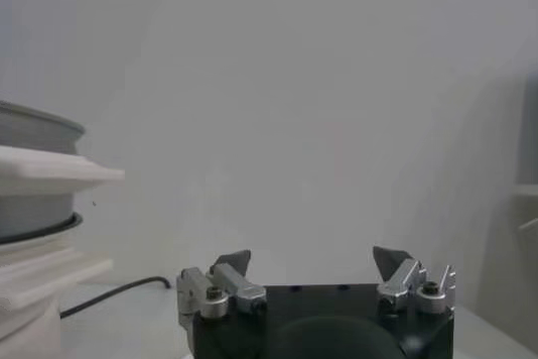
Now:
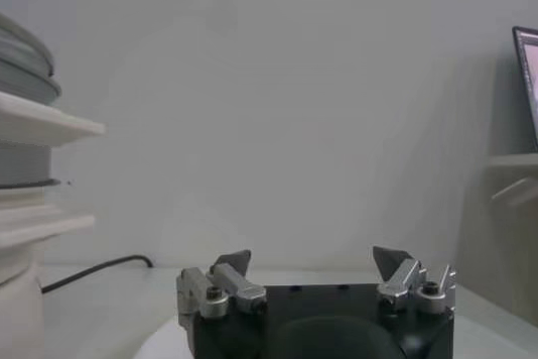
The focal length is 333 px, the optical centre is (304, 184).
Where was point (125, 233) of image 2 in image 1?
[146, 255]
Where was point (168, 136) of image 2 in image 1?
[190, 160]
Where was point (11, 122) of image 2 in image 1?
[33, 183]
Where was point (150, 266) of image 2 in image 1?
[168, 287]
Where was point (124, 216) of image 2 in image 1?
[145, 238]
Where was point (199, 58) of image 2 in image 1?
[222, 85]
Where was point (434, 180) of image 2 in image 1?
[458, 207]
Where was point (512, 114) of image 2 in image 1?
out of view
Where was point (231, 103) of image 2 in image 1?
[252, 128]
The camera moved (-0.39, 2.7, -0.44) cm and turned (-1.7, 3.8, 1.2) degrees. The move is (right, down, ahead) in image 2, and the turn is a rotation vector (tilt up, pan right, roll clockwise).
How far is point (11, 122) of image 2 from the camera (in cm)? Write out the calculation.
In image 1: (33, 183)
Lens distortion: small
With the camera's turn undone = (33, 183) rotated by (1.7, -3.8, -1.2) degrees = (-6, 179)
Disparity in y = 179 - 122 = 57 px
Pixels from centre = 179 - 184 = -5 px
Depth = (focal length × move down - pixels from centre × move ahead) / disparity = (333 × 2.7 - (-5) × (-0.44)) / 57 = (899.1 - 2.2) / 57 = 896.9 / 57 = 15.7 cm
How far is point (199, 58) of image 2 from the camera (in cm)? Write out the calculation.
In image 1: (222, 85)
Lens distortion: small
With the camera's turn undone = (222, 85) rotated by (1.7, -3.8, -1.2) degrees = (195, 74)
Disparity in y = 74 - 58 = 16 px
Pixels from centre = 74 - 184 = -110 px
Depth = (focal length × move down - pixels from centre × move ahead) / disparity = (333 × 2.7 - (-110) × (-0.44)) / 16 = (899.1 - 48.4) / 16 = 850.7 / 16 = 53.2 cm
